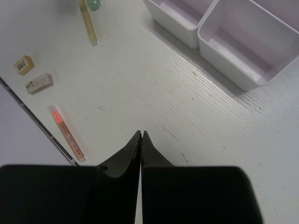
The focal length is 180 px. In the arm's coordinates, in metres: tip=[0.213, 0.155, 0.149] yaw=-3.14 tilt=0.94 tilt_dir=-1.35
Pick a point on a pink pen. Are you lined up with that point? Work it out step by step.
Pink pen: at (65, 130)
Where the gripper would land, going straight down: (170, 127)
Error right in the image ~ -0.189 m
Error up in the image ~ -0.010 m
Image right, in the arm's axes = (cos(yaw), sin(yaw)) = (cos(-3.14), sin(-3.14)) = (-1.000, -0.002)
Image up, in the arm's axes = (-sin(yaw), cos(yaw)) = (0.002, -1.000)
Move = error right * image right + error up * image up = -0.189 * (-1.000, -0.002) + (-0.010) * (0.002, -1.000) = (0.189, 0.010) m
Goal = tip + move = (0.213, 0.155) + (0.189, 0.010) = (0.402, 0.165) m
Length of the move = sqrt(0.189**2 + 0.010**2) = 0.189 m
Lined up (within 0.02 m)? 0.189 >= 0.02, so no
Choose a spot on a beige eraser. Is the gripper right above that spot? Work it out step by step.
Beige eraser: at (23, 64)
Where the gripper would land, going straight down: (170, 127)
Error right in the image ~ -0.280 m
Error up in the image ~ 0.114 m
Image right, in the arm's axes = (cos(yaw), sin(yaw)) = (cos(-3.14), sin(-3.14)) = (-1.000, -0.002)
Image up, in the arm's axes = (-sin(yaw), cos(yaw)) = (0.002, -1.000)
Move = error right * image right + error up * image up = -0.280 * (-1.000, -0.002) + 0.114 * (0.002, -1.000) = (0.280, -0.113) m
Goal = tip + move = (0.213, 0.155) + (0.280, -0.113) = (0.493, 0.042) m
Length of the move = sqrt(0.280**2 + (-0.113)**2) = 0.302 m
Lined up (within 0.02 m)? 0.302 >= 0.02, so no
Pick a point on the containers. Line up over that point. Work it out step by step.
Containers: at (224, 37)
Where the gripper would land, going straight down: (170, 127)
Error right in the image ~ 0.077 m
Error up in the image ~ 0.130 m
Image right, in the arm's axes = (cos(yaw), sin(yaw)) = (cos(-3.14), sin(-3.14)) = (-1.000, -0.002)
Image up, in the arm's axes = (-sin(yaw), cos(yaw)) = (0.002, -1.000)
Move = error right * image right + error up * image up = 0.077 * (-1.000, -0.002) + 0.130 * (0.002, -1.000) = (-0.077, -0.130) m
Goal = tip + move = (0.213, 0.155) + (-0.077, -0.130) = (0.136, 0.025) m
Length of the move = sqrt((-0.077)**2 + (-0.130)**2) = 0.151 m
Already lined up (within 0.02 m)? 0.151 >= 0.02, so no
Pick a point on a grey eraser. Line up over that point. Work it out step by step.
Grey eraser: at (38, 83)
Where the gripper would land, going straight down: (170, 127)
Error right in the image ~ -0.245 m
Error up in the image ~ 0.077 m
Image right, in the arm's axes = (cos(yaw), sin(yaw)) = (cos(-3.14), sin(-3.14)) = (-1.000, -0.002)
Image up, in the arm's axes = (-sin(yaw), cos(yaw)) = (0.002, -1.000)
Move = error right * image right + error up * image up = -0.245 * (-1.000, -0.002) + 0.077 * (0.002, -1.000) = (0.245, -0.077) m
Goal = tip + move = (0.213, 0.155) + (0.245, -0.077) = (0.458, 0.078) m
Length of the move = sqrt(0.245**2 + (-0.077)**2) = 0.257 m
Already lined up (within 0.02 m)? 0.257 >= 0.02, so no
